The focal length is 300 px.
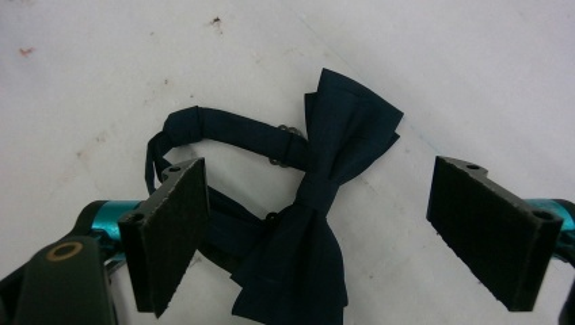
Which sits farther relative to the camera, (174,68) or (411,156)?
(174,68)

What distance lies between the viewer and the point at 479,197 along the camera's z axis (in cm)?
7.7

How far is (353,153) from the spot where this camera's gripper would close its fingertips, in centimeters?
3.9

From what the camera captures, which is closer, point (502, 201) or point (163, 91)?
point (502, 201)

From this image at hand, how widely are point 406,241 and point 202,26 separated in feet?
0.57

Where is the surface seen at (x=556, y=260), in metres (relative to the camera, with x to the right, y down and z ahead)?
(0.126, 0.046, 0.137)

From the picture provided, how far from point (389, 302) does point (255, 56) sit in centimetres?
15.3

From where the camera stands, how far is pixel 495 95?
0.15 m

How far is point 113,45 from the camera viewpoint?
192mm

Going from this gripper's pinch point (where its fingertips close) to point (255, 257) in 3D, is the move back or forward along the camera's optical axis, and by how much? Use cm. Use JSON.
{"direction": "forward", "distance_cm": 2.2}

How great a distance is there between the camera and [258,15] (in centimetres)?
18.1

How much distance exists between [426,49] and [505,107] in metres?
0.05

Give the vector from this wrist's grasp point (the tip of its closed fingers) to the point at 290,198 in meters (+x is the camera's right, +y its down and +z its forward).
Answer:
(-0.007, 0.013, 0.046)

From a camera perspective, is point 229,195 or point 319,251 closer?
point 319,251

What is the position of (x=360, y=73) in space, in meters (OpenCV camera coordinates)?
(0.041, -0.050, 0.166)

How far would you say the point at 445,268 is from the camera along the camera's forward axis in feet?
0.47

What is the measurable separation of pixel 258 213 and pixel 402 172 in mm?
79

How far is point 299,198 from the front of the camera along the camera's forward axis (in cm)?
13.7

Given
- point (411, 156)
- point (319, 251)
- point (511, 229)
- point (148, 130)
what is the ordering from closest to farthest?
1. point (511, 229)
2. point (319, 251)
3. point (411, 156)
4. point (148, 130)

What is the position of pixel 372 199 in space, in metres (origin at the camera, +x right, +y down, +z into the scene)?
(0.044, 0.020, 0.153)

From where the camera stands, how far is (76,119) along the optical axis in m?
0.19

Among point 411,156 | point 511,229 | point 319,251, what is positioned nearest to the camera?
point 511,229

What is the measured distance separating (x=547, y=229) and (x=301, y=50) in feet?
0.47

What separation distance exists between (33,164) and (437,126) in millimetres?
243

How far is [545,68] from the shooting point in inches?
6.03

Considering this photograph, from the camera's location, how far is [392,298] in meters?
0.14

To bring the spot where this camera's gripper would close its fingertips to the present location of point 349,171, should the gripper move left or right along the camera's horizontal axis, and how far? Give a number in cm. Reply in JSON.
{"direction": "right", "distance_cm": 2.1}
